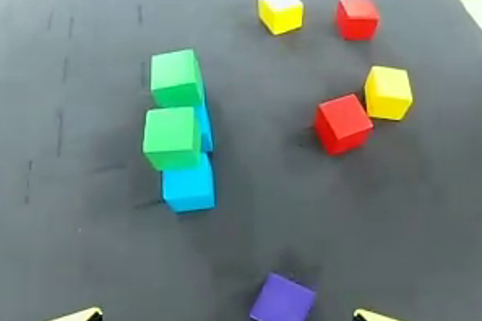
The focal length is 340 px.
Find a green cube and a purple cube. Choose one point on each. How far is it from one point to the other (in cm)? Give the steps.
Green cube: pixel (172, 127), depth ≈ 20.2 cm
Purple cube: pixel (281, 308), depth ≈ 18.9 cm
Difference across the image ≈ 12.5 cm
Depth difference = 20.2 - 18.9 = 1.3 cm
Total distance = sqrt(difference across the image^2 + depth difference^2) = sqrt(12.5^2 + 1.3^2) = 12.6 cm
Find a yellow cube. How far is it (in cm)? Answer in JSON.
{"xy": [390, 93], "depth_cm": 22.9}
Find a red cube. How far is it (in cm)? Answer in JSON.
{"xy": [343, 125], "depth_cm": 22.5}
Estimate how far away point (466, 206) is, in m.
0.226
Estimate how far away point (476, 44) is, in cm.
27.8
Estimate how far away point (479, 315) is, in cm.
19.6
